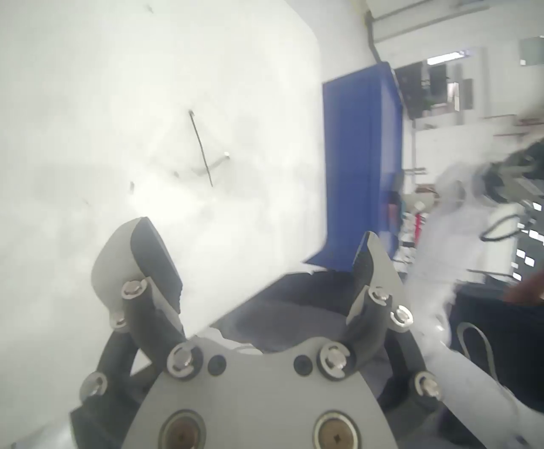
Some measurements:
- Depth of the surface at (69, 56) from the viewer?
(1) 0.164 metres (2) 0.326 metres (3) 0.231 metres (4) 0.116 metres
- 1
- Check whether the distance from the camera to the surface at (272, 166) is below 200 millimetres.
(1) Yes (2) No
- 2
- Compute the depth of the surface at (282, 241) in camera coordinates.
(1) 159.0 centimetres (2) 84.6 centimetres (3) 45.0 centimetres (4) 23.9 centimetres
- 3
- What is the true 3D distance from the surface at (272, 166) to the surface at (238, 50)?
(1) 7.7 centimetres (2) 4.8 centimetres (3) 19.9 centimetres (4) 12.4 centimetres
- 3
